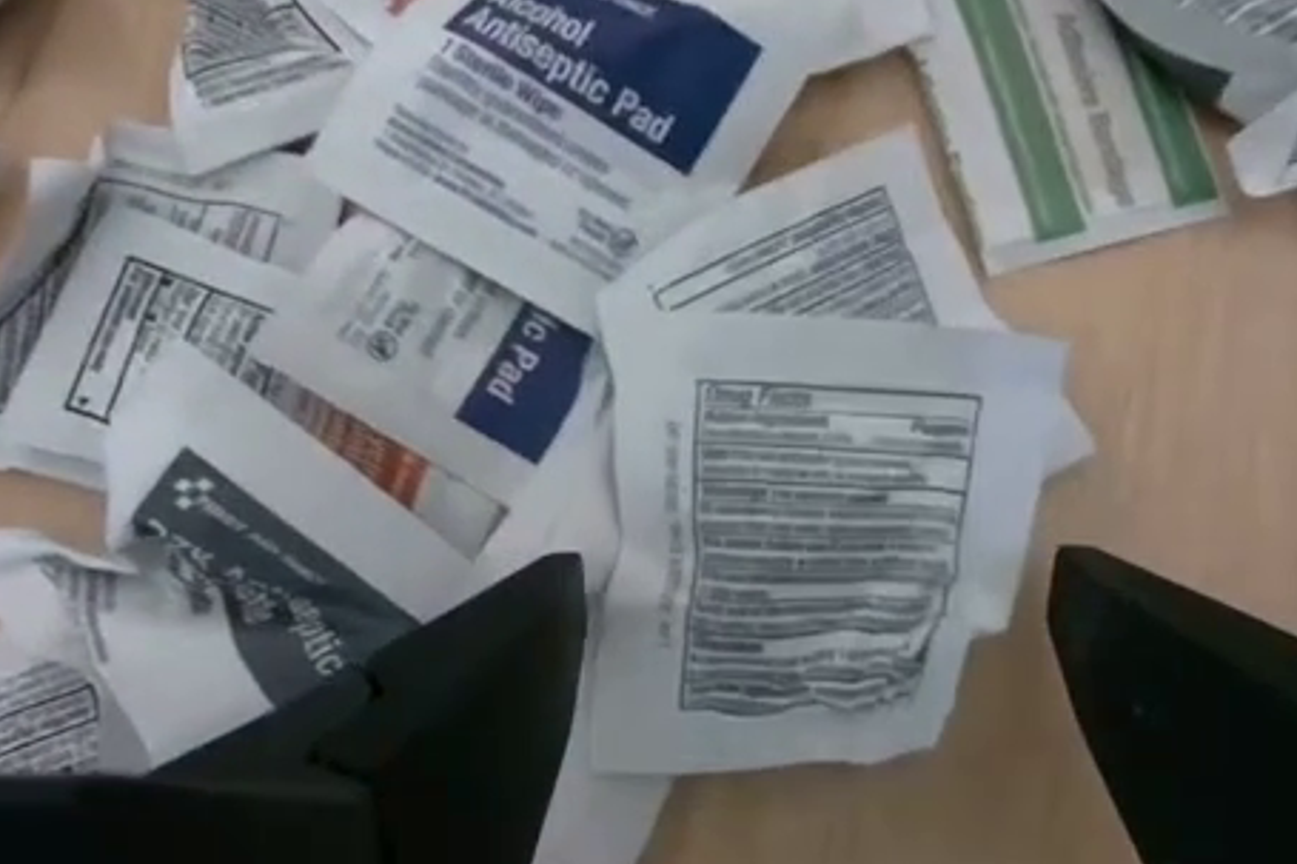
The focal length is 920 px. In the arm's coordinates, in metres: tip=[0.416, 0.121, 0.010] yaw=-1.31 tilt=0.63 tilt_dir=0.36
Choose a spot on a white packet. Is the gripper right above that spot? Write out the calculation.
White packet: pixel (822, 543)
Spot straight below the gripper: (816, 583)
Error right in the image ≈ 0.000 m
Error up in the image ≈ 0.005 m
Image right, in the arm's axes = (cos(yaw), sin(yaw)) = (cos(-1.31), sin(-1.31)) = (0.258, -0.966)
Image up, in the arm's axes = (-sin(yaw), cos(yaw)) = (0.966, 0.258)
Move = error right × image right + error up × image up = 0.000 × (0.258, -0.966) + 0.005 × (0.966, 0.258) = (0.005, 0.001) m
New position = tip + move = (0.416, 0.121) + (0.005, 0.001) = (0.421, 0.122) m
Length of the move = √(0.005² + 0.001²) = 0.005 m
Lined up (within 0.02 m)? 0.005 < 0.02, so yes
